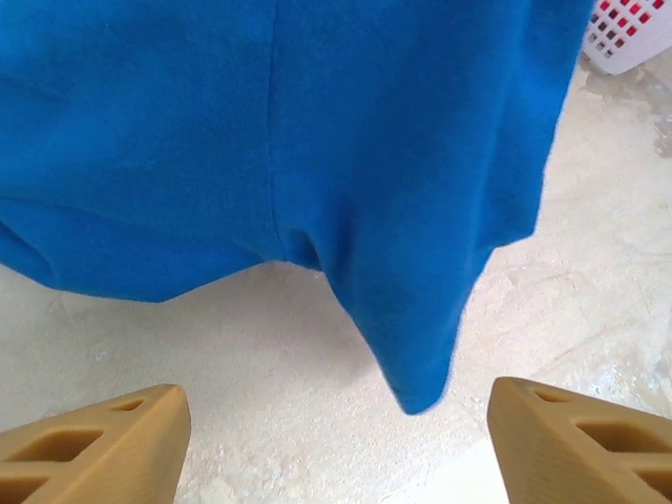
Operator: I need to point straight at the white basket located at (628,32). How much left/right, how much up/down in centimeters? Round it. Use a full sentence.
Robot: The lateral and vertical move bringing the gripper in line with the white basket is 25 cm right and 9 cm up.
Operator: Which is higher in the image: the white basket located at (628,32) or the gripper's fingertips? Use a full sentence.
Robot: In the image, the white basket located at (628,32) appears higher than the gripper's fingertips.
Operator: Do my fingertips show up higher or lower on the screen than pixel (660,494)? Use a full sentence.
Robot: In the image, the fingertips appear higher than pixel (660,494).
